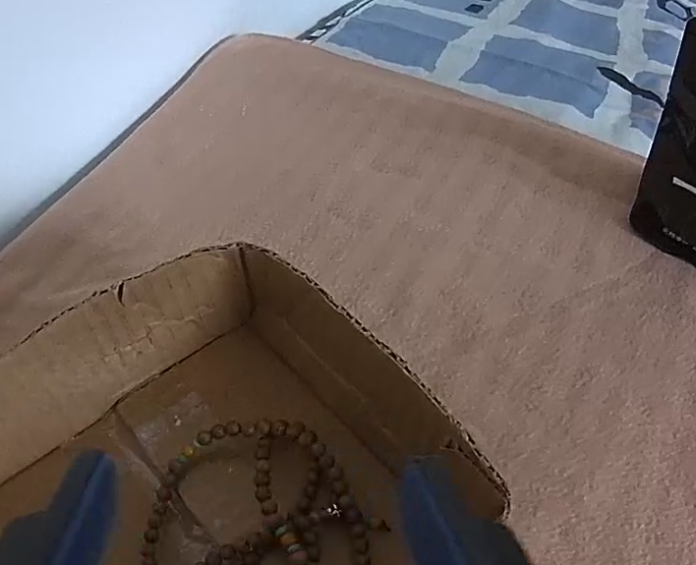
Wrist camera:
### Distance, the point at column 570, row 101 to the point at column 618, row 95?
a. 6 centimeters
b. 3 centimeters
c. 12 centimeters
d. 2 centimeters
a. 6 centimeters

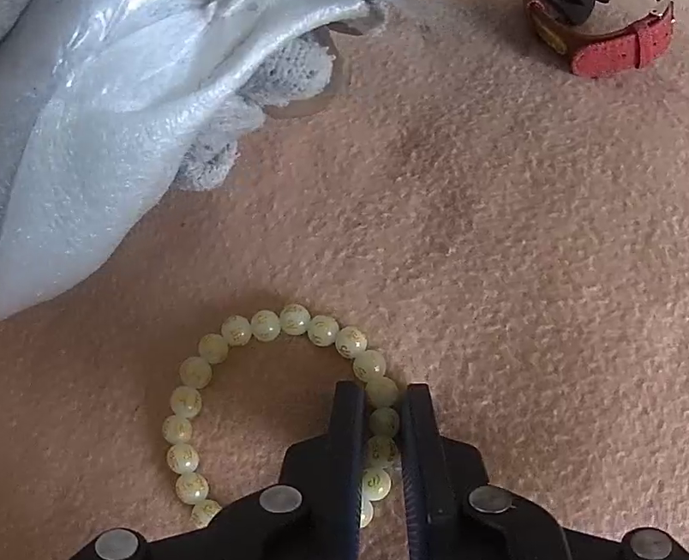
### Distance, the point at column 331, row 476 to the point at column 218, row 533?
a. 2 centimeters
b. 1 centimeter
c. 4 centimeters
a. 2 centimeters

